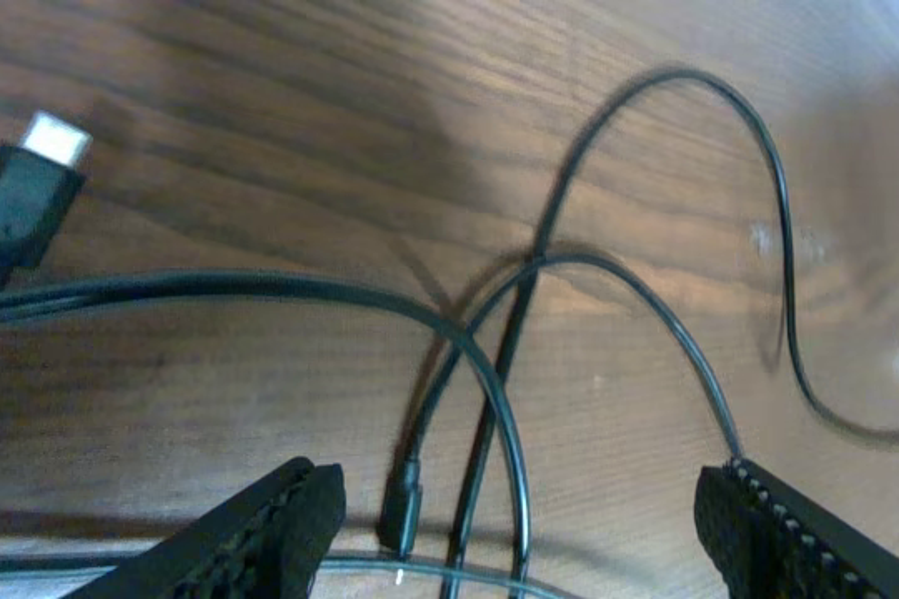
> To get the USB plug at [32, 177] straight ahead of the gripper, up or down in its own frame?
up
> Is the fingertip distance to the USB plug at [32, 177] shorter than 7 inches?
yes
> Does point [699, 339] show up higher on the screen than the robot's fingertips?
yes
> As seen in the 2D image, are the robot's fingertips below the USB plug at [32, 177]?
yes
